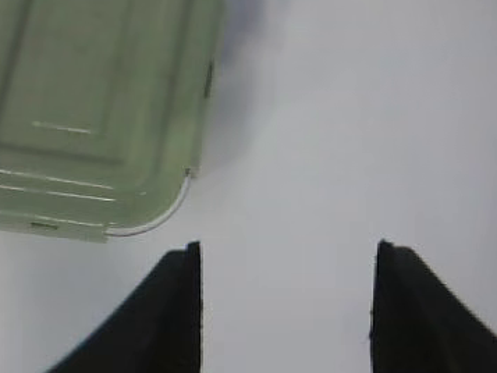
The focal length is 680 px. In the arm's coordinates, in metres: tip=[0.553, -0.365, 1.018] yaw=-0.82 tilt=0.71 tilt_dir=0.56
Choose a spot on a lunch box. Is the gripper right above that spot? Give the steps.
Lunch box: at (74, 66)
Where the gripper would land: (209, 322)
Offset right in the image ≈ -0.060 m
Offset up in the image ≈ 0.100 m
Image right, in the arm's axes = (cos(yaw), sin(yaw)) = (cos(-0.82), sin(-0.82)) = (0.682, -0.731)
Image up, in the arm's axes = (-sin(yaw), cos(yaw)) = (0.731, 0.682)
Move = offset right × image right + offset up × image up = -0.060 × (0.682, -0.731) + 0.100 × (0.731, 0.682) = (0.032, 0.112) m
Goal = tip + move = (0.553, -0.365) + (0.032, 0.112) = (0.585, -0.253) m
Distance to move = √(0.032² + 0.112²) = 0.116 m
Lined up (within 0.02 m)? 0.116 ≥ 0.02, so no
